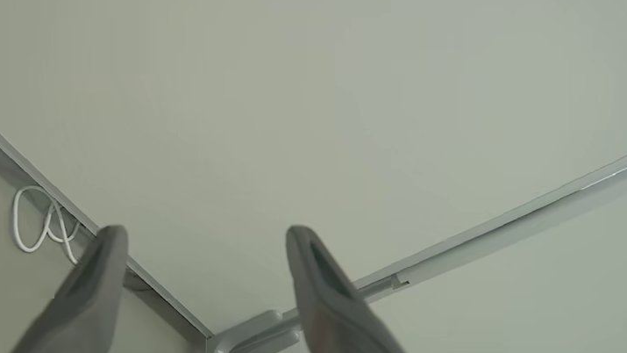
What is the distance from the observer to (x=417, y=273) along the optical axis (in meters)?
0.93

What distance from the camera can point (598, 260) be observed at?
3.131 feet

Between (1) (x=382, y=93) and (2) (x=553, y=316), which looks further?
(2) (x=553, y=316)

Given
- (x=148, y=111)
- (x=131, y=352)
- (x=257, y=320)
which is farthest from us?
(x=257, y=320)

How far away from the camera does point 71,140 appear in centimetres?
67.4

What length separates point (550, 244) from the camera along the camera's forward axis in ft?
3.02

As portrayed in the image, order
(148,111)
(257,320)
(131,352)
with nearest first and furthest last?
(148,111) → (131,352) → (257,320)

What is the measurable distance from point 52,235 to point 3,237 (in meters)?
0.11

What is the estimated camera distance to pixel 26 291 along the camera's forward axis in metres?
0.63

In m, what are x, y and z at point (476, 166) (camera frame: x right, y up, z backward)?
(0.277, 0.015, -0.817)

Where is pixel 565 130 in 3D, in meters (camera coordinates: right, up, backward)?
(0.408, 0.073, -0.804)

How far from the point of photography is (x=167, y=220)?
0.78 meters

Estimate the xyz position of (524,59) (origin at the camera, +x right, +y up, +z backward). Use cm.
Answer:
(31.2, 17.5, -73.1)

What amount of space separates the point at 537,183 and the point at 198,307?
69.8cm

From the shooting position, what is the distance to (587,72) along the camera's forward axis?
2.479 feet

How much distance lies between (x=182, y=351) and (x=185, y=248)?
0.978 ft

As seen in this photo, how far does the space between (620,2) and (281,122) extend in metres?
0.51

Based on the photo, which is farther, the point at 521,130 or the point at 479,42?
the point at 521,130

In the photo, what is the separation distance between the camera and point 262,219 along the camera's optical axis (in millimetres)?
812

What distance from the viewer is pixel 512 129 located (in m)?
0.79

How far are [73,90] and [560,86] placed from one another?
768 mm

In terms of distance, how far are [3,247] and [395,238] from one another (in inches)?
28.16

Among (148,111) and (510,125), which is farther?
(510,125)
